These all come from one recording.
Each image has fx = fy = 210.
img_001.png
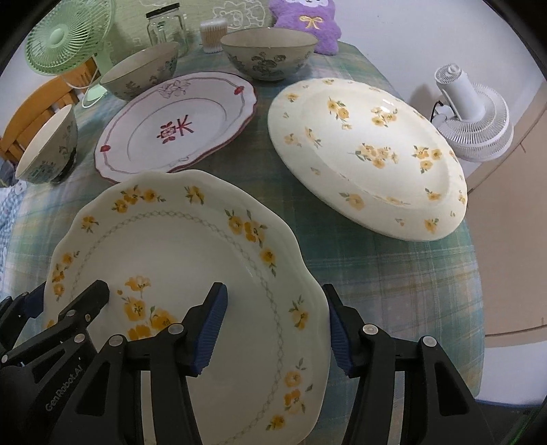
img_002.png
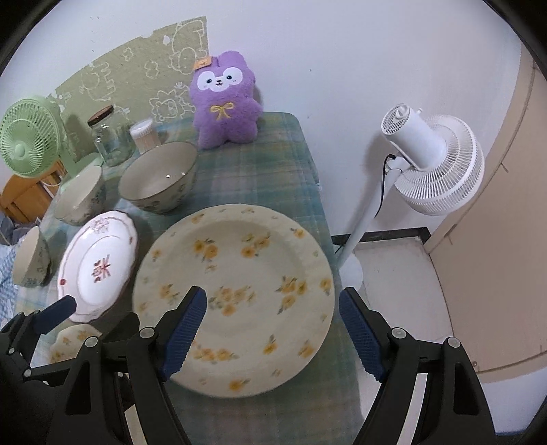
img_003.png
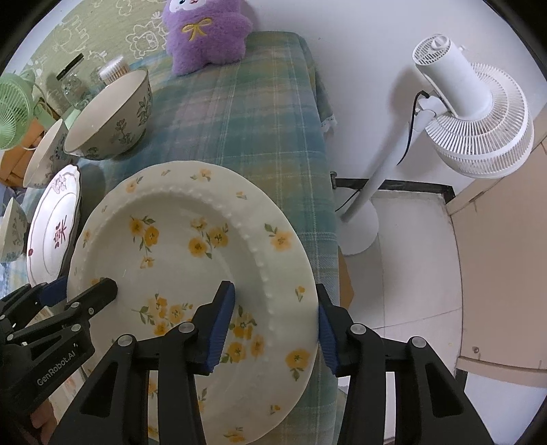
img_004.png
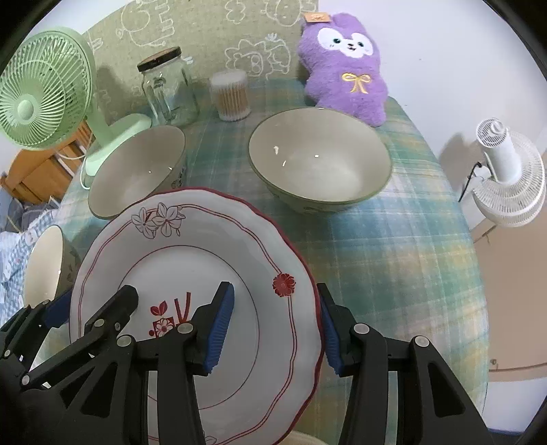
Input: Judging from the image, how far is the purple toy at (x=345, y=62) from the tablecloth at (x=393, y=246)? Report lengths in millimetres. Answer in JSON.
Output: {"result_mm": 258}
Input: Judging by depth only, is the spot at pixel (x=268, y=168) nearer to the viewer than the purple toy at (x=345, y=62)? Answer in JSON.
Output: {"result": true}
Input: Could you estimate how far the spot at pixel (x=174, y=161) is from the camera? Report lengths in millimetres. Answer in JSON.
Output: {"result_mm": 198}
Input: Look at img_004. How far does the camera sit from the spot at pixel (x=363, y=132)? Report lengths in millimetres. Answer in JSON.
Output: {"result_mm": 175}
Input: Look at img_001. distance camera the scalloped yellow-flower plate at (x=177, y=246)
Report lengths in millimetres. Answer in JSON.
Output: {"result_mm": 136}
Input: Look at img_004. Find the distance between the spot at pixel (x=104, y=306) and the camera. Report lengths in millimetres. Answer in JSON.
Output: {"result_mm": 90}
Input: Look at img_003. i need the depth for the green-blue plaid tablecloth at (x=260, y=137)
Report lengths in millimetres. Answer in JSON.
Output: {"result_mm": 178}
